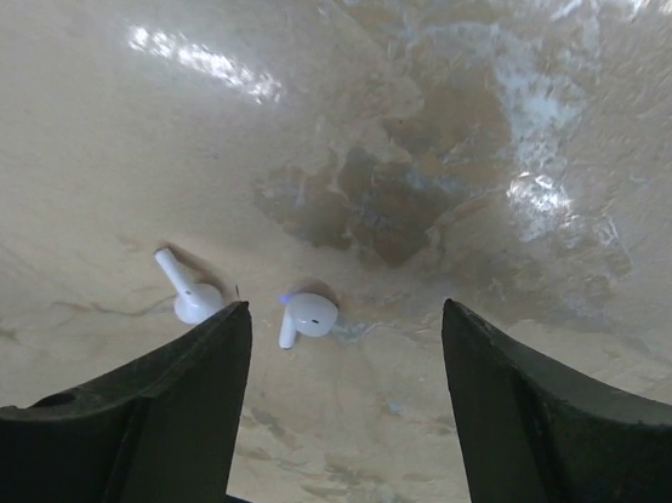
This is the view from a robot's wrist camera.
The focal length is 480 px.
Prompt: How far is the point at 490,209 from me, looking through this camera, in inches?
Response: 5.9

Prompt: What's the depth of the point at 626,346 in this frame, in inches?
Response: 6.6

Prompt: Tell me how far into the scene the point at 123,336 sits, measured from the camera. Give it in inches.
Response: 8.1

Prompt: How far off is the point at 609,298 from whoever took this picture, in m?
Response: 0.158

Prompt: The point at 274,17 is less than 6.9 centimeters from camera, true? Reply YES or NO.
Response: NO

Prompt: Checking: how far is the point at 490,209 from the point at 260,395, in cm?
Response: 13.0

